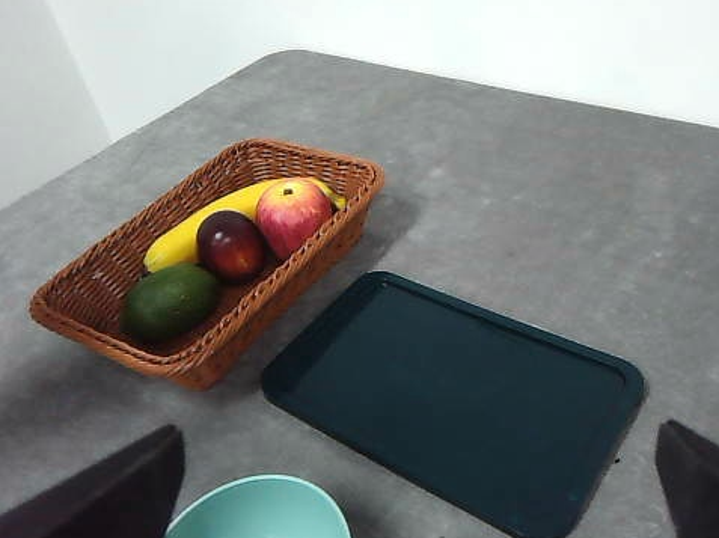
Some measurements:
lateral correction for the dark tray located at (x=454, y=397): right
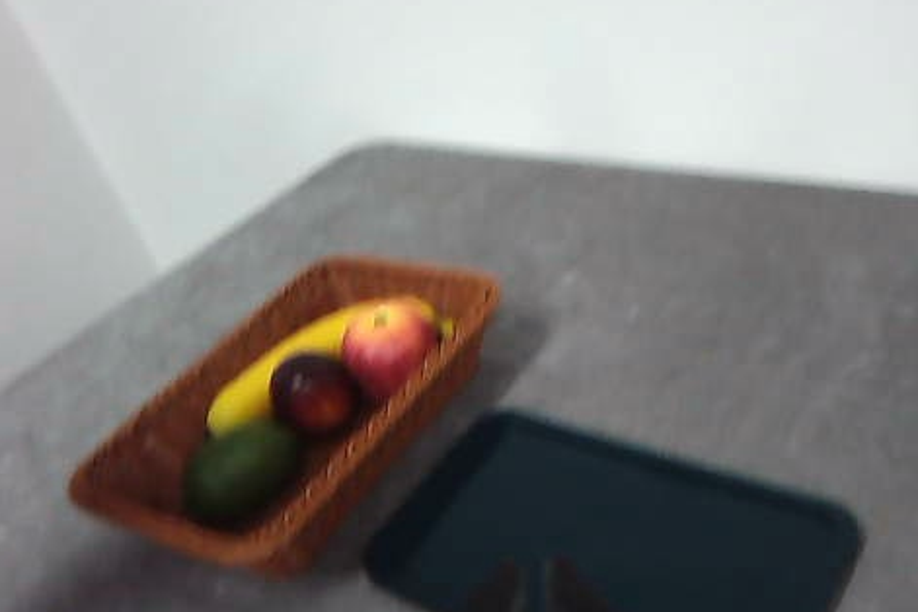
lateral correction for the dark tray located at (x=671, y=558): right
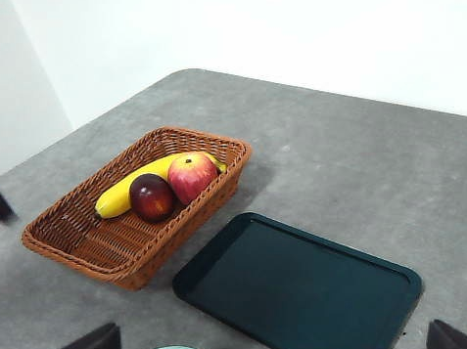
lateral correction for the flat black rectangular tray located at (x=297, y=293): right
